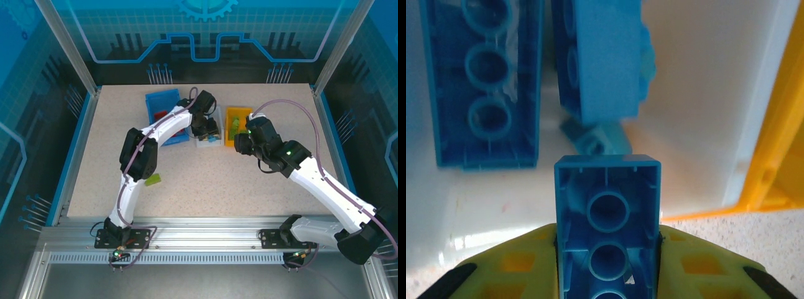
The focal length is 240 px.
which one closer to camera, the spot at pixel x=504, y=197 or the blue brick near x=606, y=206?
A: the blue brick near x=606, y=206
B: the spot at pixel x=504, y=197

A

Judge whether the spot at pixel x=510, y=180 lies more than 13in away from the camera.
A: Yes
B: No

B

What's the spatial distance between the spot at pixel x=462, y=37 and the spot at pixel x=778, y=101?
A: 7in
B: 4in

B

How far do you reckon the blue brick near x=606, y=206 is from the spot at pixel x=803, y=95?
A: 6in
B: 3in
C: 2in

B

How far is the spot at pixel x=749, y=200 from where the picture was taken?
A: 4in
B: 2in

A

From where this photo was taken, how far away is the spot at pixel x=778, y=101?
A: 16in
B: 8in
C: 4in

C

